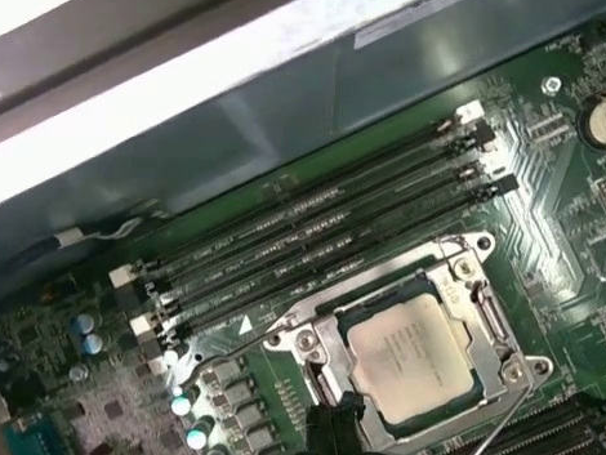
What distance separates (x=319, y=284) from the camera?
213 mm

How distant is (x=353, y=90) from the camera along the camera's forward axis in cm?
14.9

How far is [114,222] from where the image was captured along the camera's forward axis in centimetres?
18.7

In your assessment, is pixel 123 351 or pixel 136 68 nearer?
pixel 136 68

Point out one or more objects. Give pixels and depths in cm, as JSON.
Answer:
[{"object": "cpu", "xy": [417, 355], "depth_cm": 20.3}]

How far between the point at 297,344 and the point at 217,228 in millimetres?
58

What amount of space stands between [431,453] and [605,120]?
0.498 feet

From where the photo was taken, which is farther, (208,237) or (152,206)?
(208,237)

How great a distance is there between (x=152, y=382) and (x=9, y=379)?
57 millimetres

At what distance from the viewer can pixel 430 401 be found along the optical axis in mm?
203

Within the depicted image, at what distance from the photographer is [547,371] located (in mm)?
208

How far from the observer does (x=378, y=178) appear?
209 mm

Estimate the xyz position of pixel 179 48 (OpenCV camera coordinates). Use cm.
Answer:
(-1.5, -2.2, 6.1)

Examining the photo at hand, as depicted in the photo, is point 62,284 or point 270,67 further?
point 62,284

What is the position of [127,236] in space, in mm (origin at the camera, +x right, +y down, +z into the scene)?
(-73, 4, 212)

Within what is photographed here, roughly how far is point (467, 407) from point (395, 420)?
0.030 metres

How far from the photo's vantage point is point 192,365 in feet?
0.706

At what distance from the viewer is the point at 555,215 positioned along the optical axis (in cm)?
20.9
